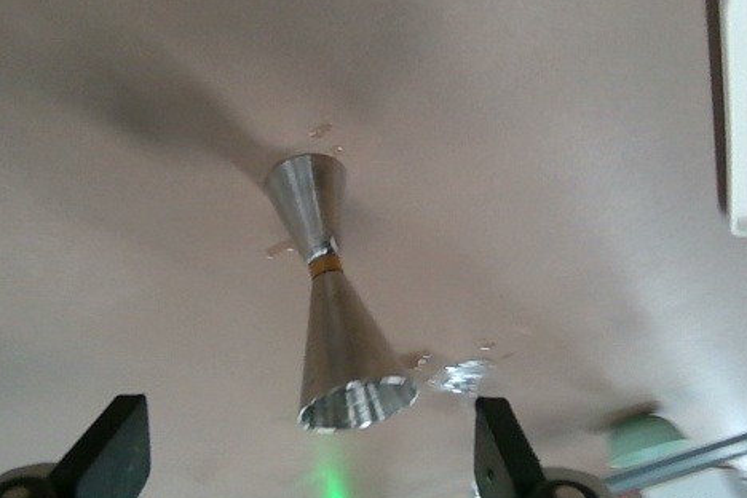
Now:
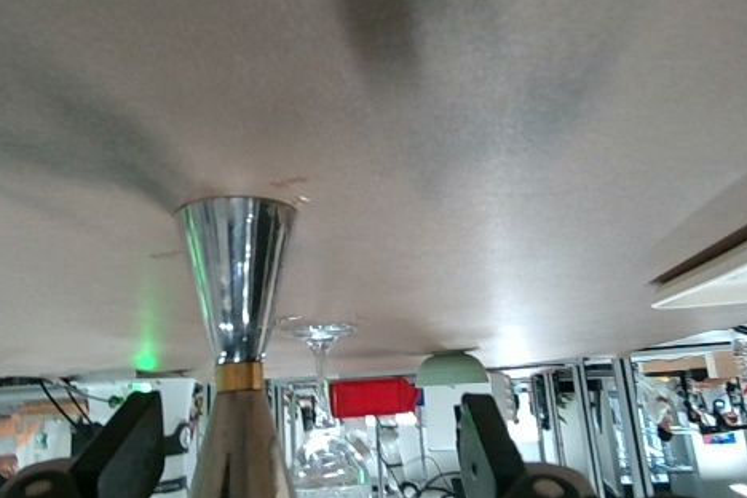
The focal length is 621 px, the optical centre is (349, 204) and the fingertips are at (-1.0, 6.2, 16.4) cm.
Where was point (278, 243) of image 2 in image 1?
[334, 183]
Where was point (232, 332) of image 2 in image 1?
[315, 244]
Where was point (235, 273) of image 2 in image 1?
[307, 203]
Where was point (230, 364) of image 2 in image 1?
[316, 259]
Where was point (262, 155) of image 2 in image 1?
[292, 104]
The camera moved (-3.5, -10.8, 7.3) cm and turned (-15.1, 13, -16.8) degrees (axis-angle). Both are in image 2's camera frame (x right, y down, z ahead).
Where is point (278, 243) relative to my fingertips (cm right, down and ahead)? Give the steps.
Match in image 1: (334, 183)
Lens distortion: small
Without the rotation = (334, 183) rotated by (15.1, -13, 16.8) degrees = (220, -13)
Shift in y = -13 - 243 = -256 px
Pixels from centre = -13 - 204 = -217 px
Depth = (focal length * move down - pixels from centre * move ahead) / shift = (621 * (-10.8) - (-217) * 7.3) / (-256) = (-6706.8 - (-1584.1)) / (-256) = -5122.7 / (-256) = 20.0 cm
Right of the camera = (x - centre x) * depth / focal length = (278 - 349) * 20.0 / 621 = -2.3 cm
Down from the camera = (y - centre y) * depth / focal length = (243 - 204) * 20.0 / 621 = 1.3 cm
Offset = (right, down, depth) - fingertips = (-2.3, 1.3, 20.0) - (-1.0, 6.2, 16.4) = (-1.3, -4.9, 3.6) cm
Between the fingers? no
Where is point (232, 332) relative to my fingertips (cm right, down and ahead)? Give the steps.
Match in image 1: (315, 244)
Lens distortion: small
Without the rotation = (315, 244) rotated by (15.1, -13, 16.8) degrees = (182, 44)
Shift in y = 44 - 332 = -288 px
Pixels from centre = 44 - 204 = -160 px
Depth = (focal length * move down - pixels from centre * move ahead) / shift = (621 * (-10.8) - (-160) * 7.3) / (-288) = (-6706.8 - (-1168)) / (-288) = -5538.8 / (-288) = 19.2 cm
Right of the camera = (x - centre x) * depth / focal length = (232 - 349) * 19.2 / 621 = -3.6 cm
Down from the camera = (y - centre y) * depth / focal length = (332 - 204) * 19.2 / 621 = 4.0 cm
Offset = (right, down, depth) - fingertips = (-3.6, 4.0, 19.2) - (-1.0, 6.2, 16.4) = (-2.6, -2.2, 2.8) cm
Between the fingers? no
